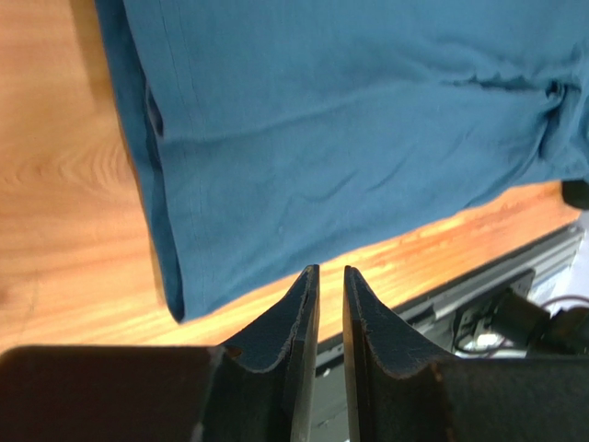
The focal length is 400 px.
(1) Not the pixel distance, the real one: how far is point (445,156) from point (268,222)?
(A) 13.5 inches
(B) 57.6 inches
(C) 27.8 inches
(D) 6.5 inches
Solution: (D)
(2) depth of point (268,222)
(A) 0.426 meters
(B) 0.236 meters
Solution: (B)
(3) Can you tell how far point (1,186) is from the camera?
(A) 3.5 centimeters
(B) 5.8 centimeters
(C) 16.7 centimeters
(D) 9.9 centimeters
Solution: (C)
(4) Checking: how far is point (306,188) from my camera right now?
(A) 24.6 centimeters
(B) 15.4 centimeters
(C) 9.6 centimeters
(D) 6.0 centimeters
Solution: (A)
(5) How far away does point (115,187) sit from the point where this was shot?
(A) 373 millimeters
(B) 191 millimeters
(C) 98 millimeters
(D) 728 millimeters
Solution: (B)
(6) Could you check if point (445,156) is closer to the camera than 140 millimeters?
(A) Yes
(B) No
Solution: (B)
